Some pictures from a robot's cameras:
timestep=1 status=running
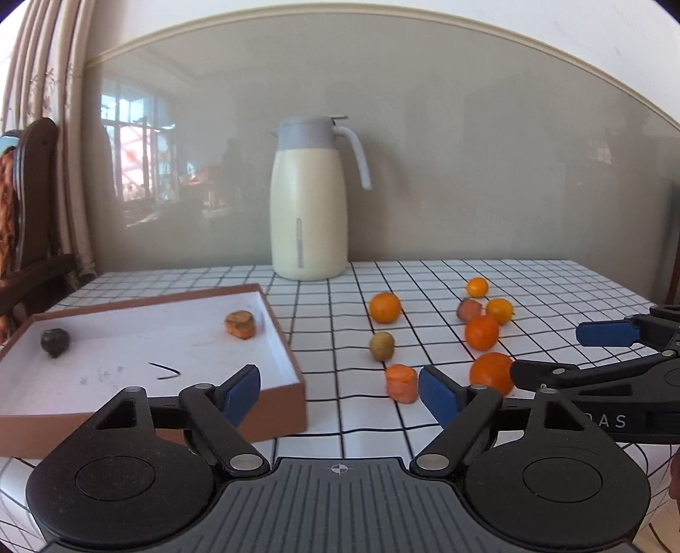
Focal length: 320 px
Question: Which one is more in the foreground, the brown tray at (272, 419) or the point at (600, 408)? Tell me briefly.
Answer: The point at (600, 408) is closer.

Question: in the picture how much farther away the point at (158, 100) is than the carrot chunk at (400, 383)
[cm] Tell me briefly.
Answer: About 27.2 centimetres.

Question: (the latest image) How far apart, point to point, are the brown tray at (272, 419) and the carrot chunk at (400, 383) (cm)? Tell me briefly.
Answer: 10.3 centimetres

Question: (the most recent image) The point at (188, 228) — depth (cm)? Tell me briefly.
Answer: That's 61.8 centimetres.

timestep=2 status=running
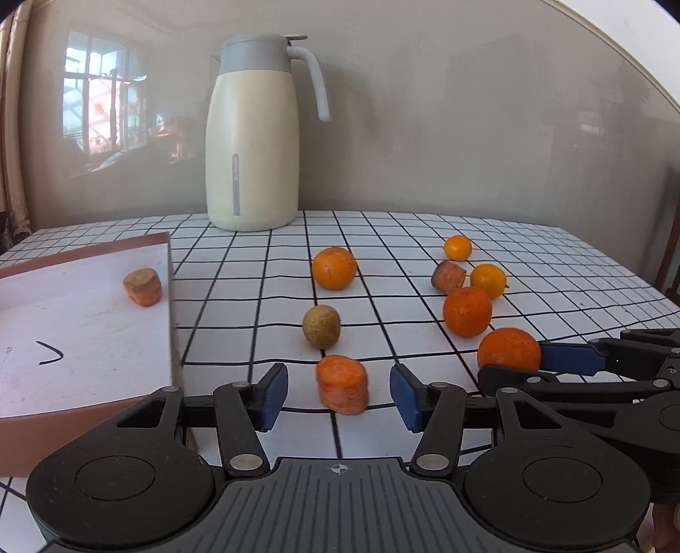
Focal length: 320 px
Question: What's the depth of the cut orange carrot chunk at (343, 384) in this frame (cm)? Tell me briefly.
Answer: I'd say 15.2 centimetres.

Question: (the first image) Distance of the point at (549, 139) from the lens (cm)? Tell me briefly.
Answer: It's roughly 57.7 centimetres from the lens.

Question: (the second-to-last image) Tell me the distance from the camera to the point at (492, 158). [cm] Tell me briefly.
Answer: Roughly 59.5 centimetres.

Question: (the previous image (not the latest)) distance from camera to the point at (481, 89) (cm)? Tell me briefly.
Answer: About 53.8 centimetres.

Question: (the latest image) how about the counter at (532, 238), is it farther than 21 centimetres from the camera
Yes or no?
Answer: Yes

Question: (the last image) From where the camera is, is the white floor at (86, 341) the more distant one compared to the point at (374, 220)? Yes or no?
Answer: No

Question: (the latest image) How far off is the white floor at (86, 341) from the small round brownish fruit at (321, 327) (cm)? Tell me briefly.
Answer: That's roughly 18.4 centimetres.

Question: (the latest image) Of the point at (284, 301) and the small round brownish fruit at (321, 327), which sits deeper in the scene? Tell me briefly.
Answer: The point at (284, 301) lies farther out.

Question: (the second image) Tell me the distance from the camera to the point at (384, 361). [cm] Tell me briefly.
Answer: Roughly 20.4 centimetres.

